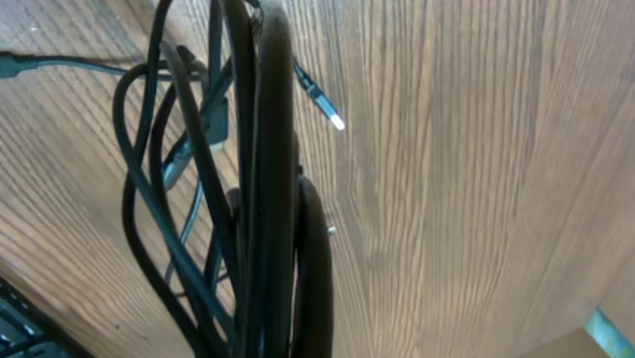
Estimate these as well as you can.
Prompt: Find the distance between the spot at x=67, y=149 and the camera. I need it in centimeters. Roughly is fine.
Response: 30 cm.

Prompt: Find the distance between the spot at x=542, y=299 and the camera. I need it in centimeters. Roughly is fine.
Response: 80 cm.

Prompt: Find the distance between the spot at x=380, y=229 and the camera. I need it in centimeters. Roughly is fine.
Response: 50 cm.

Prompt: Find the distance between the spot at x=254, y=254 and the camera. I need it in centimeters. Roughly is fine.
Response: 7 cm.

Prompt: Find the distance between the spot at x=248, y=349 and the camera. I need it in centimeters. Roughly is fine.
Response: 7 cm.

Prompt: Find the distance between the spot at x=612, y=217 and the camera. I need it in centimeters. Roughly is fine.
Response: 68 cm.

